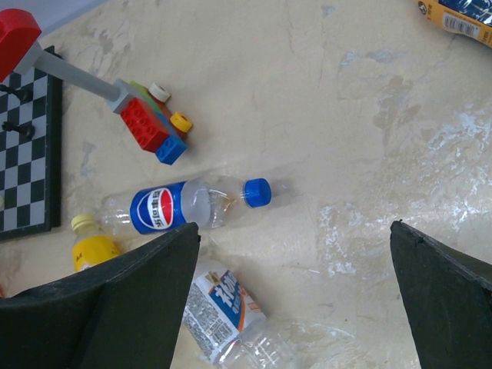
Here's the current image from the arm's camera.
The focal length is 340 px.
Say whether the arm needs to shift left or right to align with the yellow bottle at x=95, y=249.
Left, that's it.
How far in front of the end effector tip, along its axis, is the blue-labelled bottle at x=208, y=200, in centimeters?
Around 15.3 cm forward.
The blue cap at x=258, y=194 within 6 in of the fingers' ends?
no
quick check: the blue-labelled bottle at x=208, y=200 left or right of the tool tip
Left!
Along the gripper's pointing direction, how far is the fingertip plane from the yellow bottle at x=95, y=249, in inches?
6.2 in from the fingertips.
